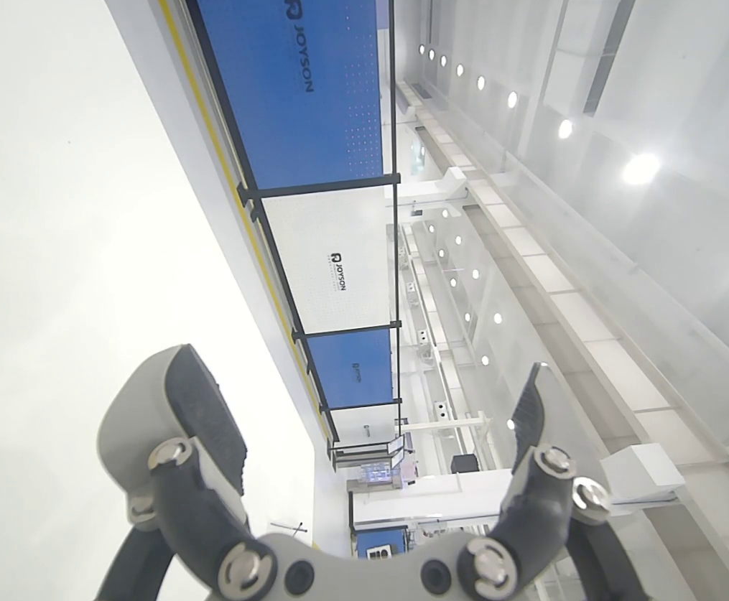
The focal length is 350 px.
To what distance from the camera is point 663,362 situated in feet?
8.865

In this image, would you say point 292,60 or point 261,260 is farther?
point 261,260

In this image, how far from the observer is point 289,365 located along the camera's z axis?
2963 millimetres

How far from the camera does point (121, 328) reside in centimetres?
27.9

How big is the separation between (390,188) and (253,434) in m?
2.099

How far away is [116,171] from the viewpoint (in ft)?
1.000

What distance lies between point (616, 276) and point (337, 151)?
110.07 inches

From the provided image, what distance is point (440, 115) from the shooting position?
6.386 meters

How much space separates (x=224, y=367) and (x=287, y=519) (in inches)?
16.70

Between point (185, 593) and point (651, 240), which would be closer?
point (185, 593)

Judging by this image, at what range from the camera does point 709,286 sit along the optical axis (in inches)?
90.27

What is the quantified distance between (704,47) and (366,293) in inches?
107.92

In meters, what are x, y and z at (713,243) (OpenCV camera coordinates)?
(2.408, -0.403, 2.247)

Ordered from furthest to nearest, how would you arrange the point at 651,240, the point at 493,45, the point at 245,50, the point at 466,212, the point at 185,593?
the point at 466,212
the point at 493,45
the point at 651,240
the point at 245,50
the point at 185,593

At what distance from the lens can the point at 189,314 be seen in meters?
0.388

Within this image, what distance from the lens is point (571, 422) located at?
3.53 inches

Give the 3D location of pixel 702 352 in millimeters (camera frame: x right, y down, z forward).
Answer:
(2565, 387, 2378)

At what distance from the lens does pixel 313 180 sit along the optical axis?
2.249 metres

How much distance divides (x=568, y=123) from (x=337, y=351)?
3251 mm

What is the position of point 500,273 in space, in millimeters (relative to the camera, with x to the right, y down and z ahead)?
(1985, -370, 4831)

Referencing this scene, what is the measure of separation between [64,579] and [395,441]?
4082 mm

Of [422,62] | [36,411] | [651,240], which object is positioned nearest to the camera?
[36,411]

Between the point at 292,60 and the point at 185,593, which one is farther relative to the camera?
the point at 292,60
